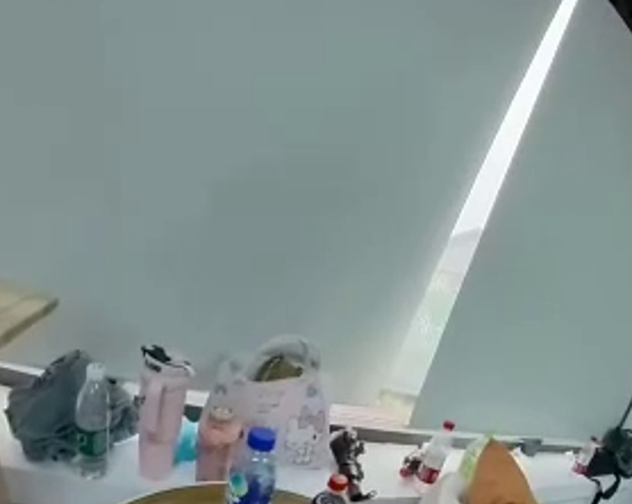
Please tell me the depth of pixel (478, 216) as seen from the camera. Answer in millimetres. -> The distance between the lens and pixel (478, 216) is 1013 millimetres.
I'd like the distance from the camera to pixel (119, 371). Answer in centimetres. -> The estimated depth of pixel (119, 371) from the camera is 81.2 centimetres.
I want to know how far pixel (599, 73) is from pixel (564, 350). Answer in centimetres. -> Going straight from pixel (599, 73) to pixel (564, 350) covers 114.8 centimetres.
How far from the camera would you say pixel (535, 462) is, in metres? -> Pixel (535, 462) sits 1.112 metres from the camera.
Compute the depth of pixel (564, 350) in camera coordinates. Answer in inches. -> From the lens, pixel (564, 350) is about 44.4 inches away.
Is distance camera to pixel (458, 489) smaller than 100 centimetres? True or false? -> true
